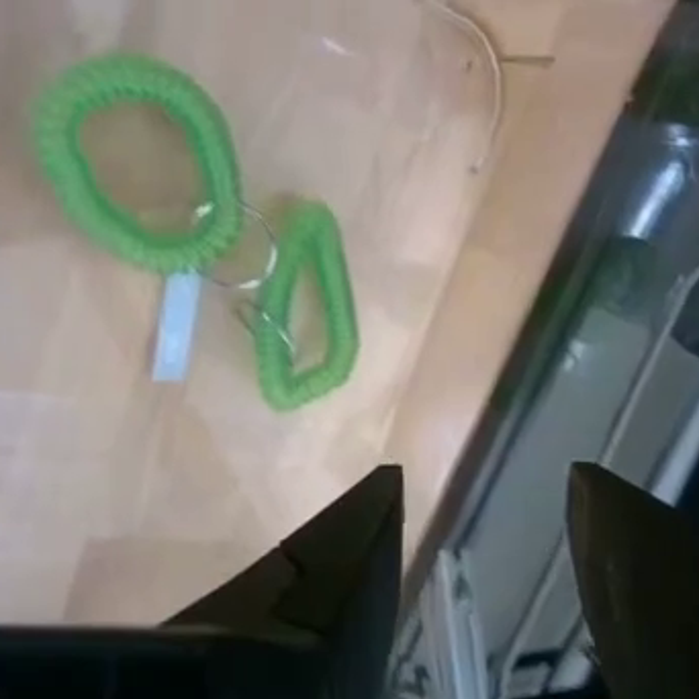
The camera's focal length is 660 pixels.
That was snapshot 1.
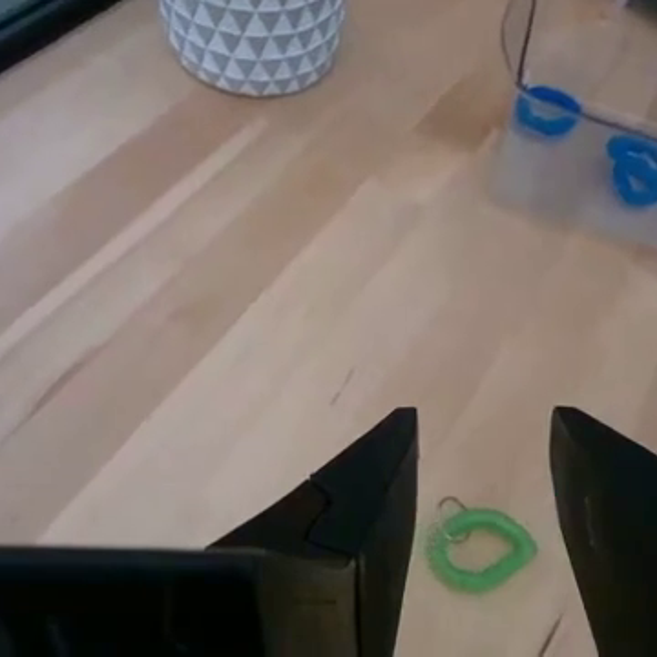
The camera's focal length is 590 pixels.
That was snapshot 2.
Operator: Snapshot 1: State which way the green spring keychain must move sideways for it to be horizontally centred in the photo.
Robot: Right.
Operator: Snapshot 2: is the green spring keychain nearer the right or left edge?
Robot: Right.
